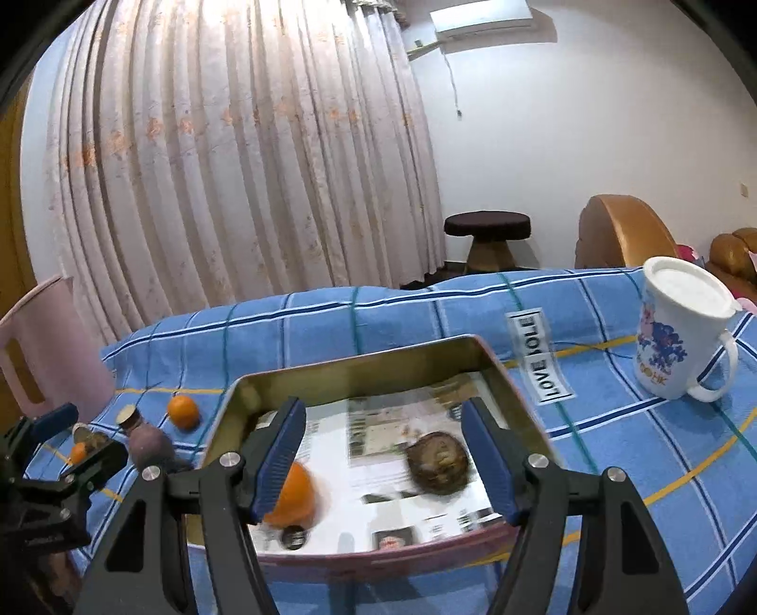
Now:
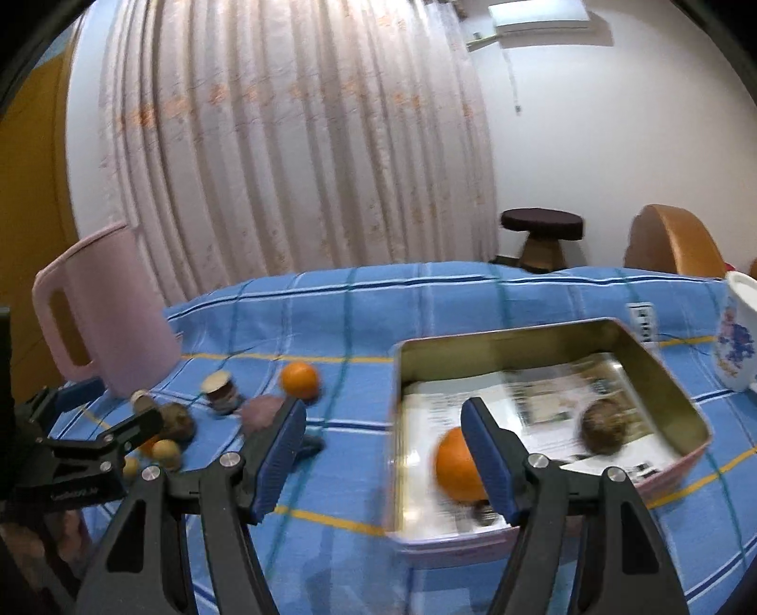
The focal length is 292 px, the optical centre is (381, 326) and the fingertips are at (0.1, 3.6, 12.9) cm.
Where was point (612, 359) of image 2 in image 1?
[480, 379]
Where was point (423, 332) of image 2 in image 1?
[282, 363]
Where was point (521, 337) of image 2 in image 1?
[355, 365]
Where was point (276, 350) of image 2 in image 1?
[177, 384]
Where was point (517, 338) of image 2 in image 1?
[349, 367]
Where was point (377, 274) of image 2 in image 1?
[251, 308]
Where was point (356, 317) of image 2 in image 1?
[231, 351]
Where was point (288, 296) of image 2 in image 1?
[184, 334]
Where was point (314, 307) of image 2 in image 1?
[202, 343]
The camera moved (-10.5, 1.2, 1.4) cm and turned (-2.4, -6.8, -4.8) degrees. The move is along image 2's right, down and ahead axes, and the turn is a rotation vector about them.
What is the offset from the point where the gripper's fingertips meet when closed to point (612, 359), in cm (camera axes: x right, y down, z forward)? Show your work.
In image 1: (480, 379)
Lens distortion: too large to triangulate
Depth ≈ 19.9 cm
Right of the camera ≈ 20.8 cm
Down from the camera ≈ 3.0 cm
From the fingertips = (right, down, depth) − fingertips = (20.8, 3.0, 19.9) − (0.1, 3.6, 12.9) = (20.7, -0.6, 7.0) cm
Would the fingertips close on that exact spot? no
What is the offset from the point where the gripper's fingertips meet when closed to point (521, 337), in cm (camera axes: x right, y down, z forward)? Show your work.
In image 1: (355, 365)
Lens distortion: too large to triangulate
Depth ≈ 21.0 cm
Right of the camera ≈ 11.0 cm
Down from the camera ≈ 0.9 cm
From the fingertips = (right, down, depth) − fingertips = (11.0, 0.9, 21.0) − (0.1, 3.6, 12.9) = (10.9, -2.7, 8.1) cm
Would the fingertips close on that exact spot? no
